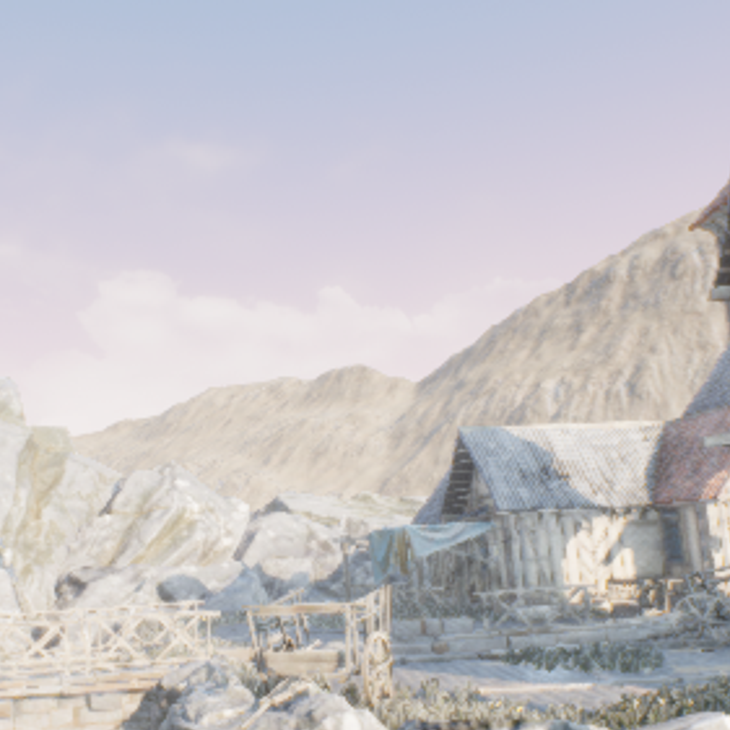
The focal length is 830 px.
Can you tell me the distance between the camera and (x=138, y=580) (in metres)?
34.3

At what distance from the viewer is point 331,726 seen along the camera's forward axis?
30.3 ft

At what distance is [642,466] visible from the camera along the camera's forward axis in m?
29.8

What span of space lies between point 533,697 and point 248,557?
2699 centimetres

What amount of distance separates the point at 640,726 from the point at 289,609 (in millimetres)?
4800

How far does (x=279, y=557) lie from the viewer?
1546 inches

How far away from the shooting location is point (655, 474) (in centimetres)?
2948

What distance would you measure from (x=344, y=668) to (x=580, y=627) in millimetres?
12515

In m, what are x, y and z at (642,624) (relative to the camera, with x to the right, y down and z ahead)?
(7.24, 7.08, 22.76)

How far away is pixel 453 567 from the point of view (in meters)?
32.7

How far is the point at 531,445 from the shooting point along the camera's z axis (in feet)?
96.9

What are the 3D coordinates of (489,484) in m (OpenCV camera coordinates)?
(3.85, 4.05, 27.46)

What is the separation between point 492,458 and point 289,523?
16245 mm

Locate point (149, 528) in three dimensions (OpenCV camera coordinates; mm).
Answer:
(-10170, 7767, 37142)

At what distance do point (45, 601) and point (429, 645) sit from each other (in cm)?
2018

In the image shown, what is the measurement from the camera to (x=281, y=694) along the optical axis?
10724mm

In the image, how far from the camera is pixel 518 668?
1601 cm

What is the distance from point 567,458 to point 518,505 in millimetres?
3444
